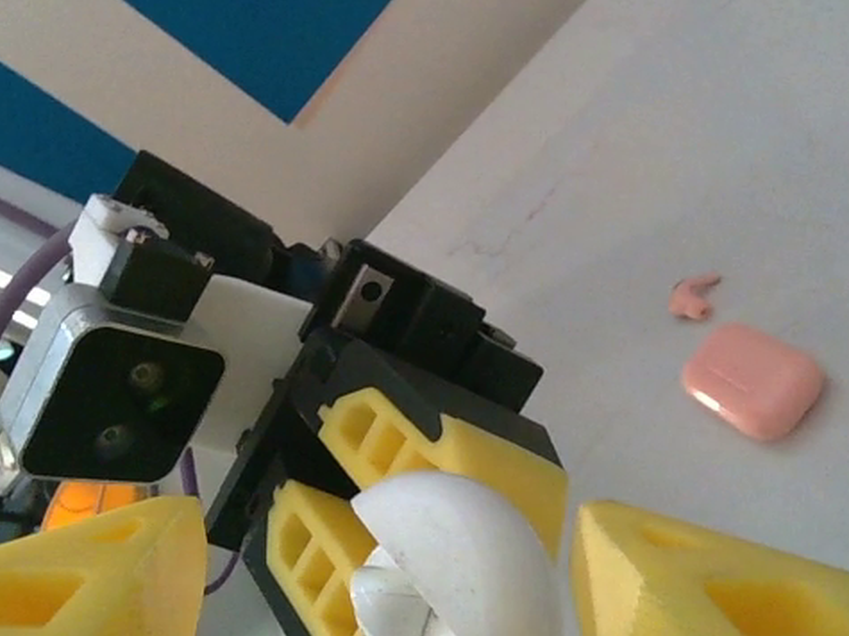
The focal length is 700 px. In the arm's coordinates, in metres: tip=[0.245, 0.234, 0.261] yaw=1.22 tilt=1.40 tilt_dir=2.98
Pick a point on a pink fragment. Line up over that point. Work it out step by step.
Pink fragment: pixel (690, 295)
Going straight down, the gripper lands at: (477, 573)
Gap right in the image ≈ -0.009 m (measured parallel to the ground, though from here the point appears right of the landing spot)
Gap up in the image ≈ 0.235 m
Image right, in the arm's axes = (cos(yaw), sin(yaw)) = (cos(1.22), sin(1.22)) = (0.344, 0.939)
Image up, in the arm's axes = (-sin(yaw), cos(yaw)) = (-0.939, 0.344)
Move = gap right × image right + gap up × image up = -0.009 × (0.344, 0.939) + 0.235 × (-0.939, 0.344) = (-0.224, 0.072) m
Goal = tip + move = (0.245, 0.234) + (-0.224, 0.072) = (0.021, 0.306) m
Length of the move = √((-0.224)² + 0.072²) = 0.235 m
Already lined up (within 0.02 m)? 0.235 ≥ 0.02, so no
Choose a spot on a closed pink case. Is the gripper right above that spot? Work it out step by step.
Closed pink case: pixel (753, 381)
Going straight down, the gripper lands at: (477, 573)
Gap right in the image ≈ 0.001 m
Gap up in the image ≈ 0.163 m
Image right, in the arm's axes = (cos(yaw), sin(yaw)) = (cos(1.22), sin(1.22)) = (0.344, 0.939)
Image up, in the arm's axes = (-sin(yaw), cos(yaw)) = (-0.939, 0.344)
Move = gap right × image right + gap up × image up = 0.001 × (0.344, 0.939) + 0.163 × (-0.939, 0.344) = (-0.153, 0.057) m
Goal = tip + move = (0.245, 0.234) + (-0.153, 0.057) = (0.092, 0.291) m
Length of the move = √((-0.153)² + 0.057²) = 0.163 m
Lined up (within 0.02 m)? 0.163 ≥ 0.02, so no
